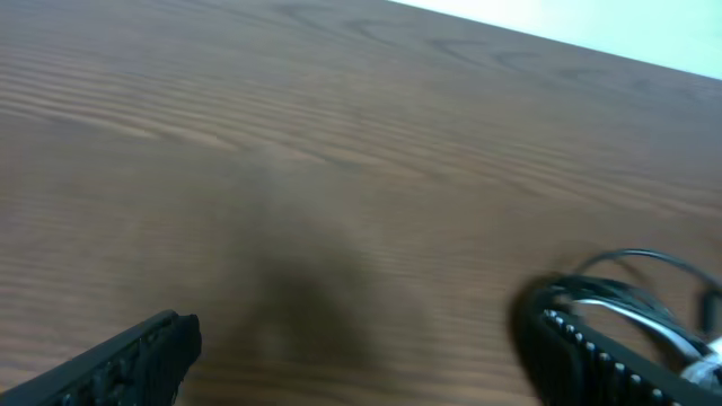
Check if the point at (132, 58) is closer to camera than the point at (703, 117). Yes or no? Yes.
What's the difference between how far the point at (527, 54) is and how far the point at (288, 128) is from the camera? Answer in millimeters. 207mm.
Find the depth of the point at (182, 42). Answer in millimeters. 361mm.
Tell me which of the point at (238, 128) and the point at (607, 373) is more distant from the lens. The point at (238, 128).
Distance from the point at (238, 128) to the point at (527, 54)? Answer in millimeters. 434mm.
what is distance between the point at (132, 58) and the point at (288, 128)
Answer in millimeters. 160mm.
